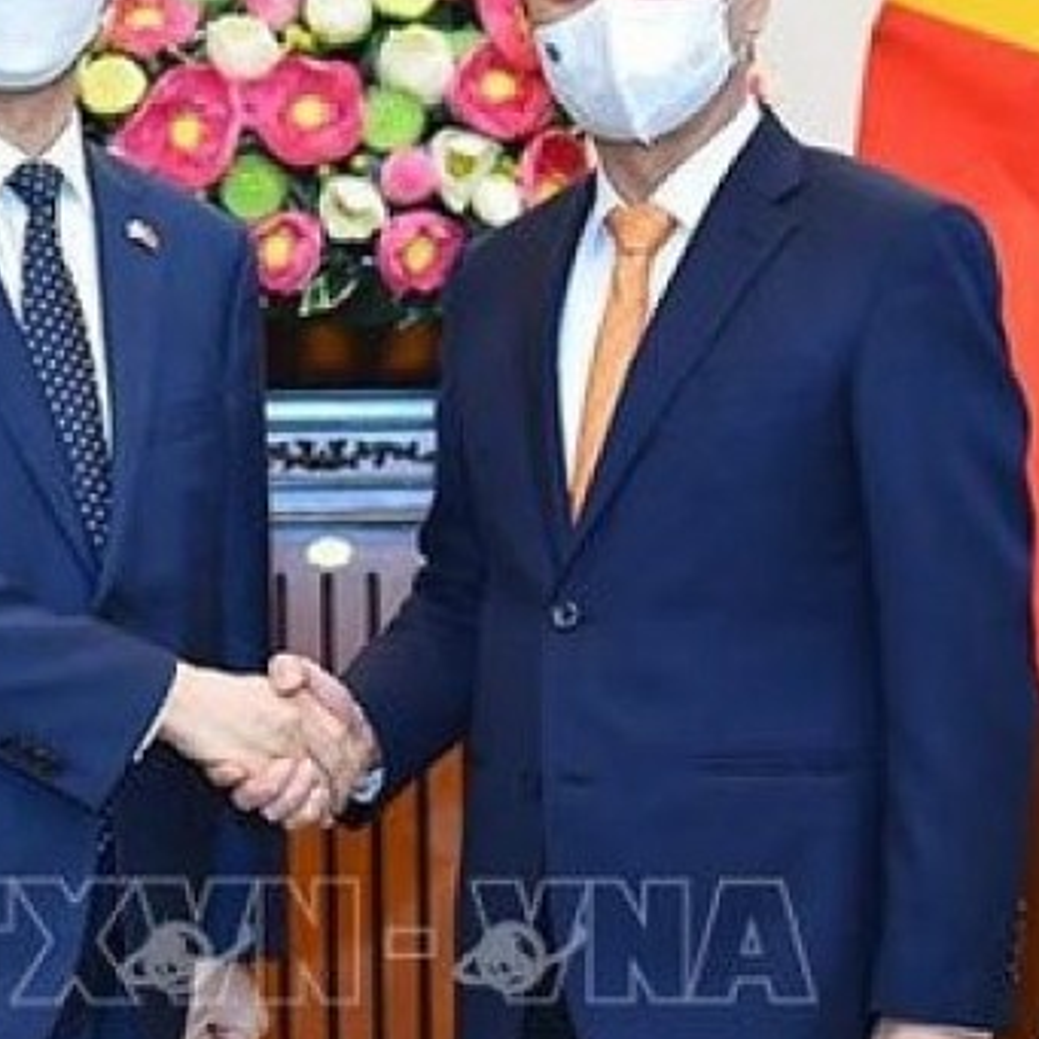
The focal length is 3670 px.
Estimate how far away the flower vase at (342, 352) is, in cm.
292.0
